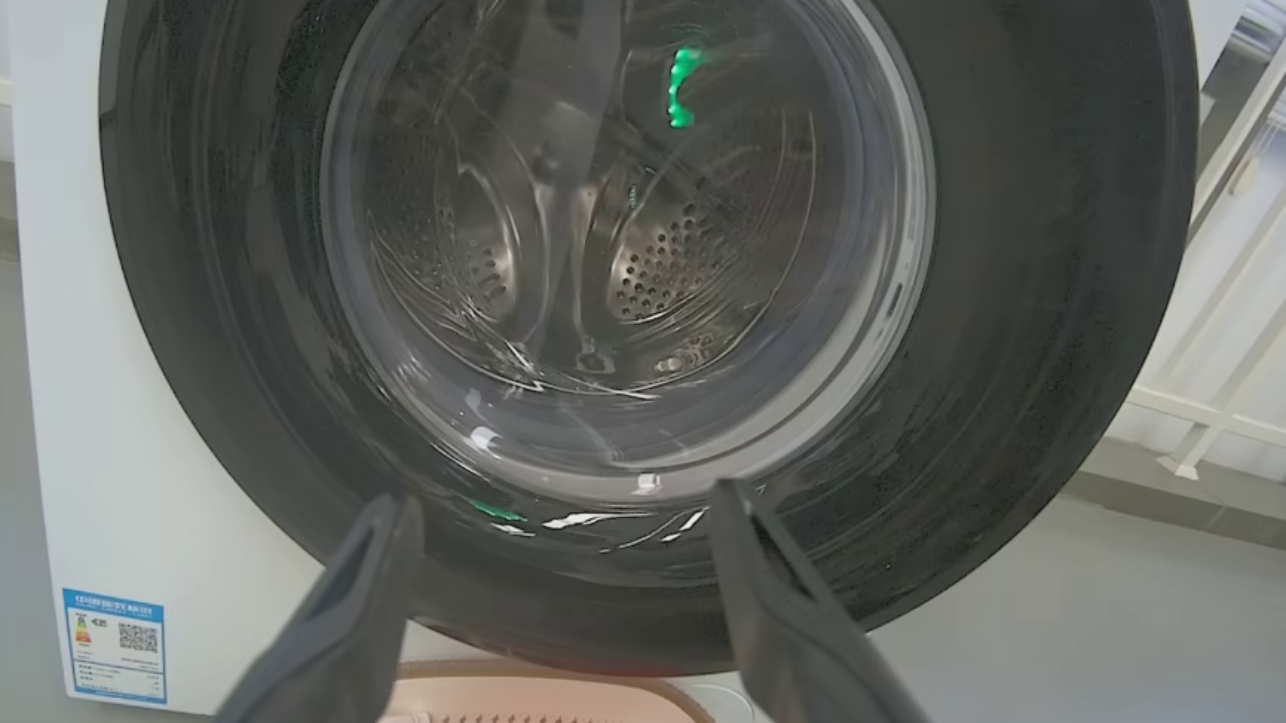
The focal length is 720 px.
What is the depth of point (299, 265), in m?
0.357
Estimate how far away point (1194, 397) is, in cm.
128.5
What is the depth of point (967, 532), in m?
0.342
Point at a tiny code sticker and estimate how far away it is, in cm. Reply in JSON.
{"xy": [115, 625], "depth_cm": 46.7}
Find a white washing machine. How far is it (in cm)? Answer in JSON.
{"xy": [550, 131], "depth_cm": 36.7}
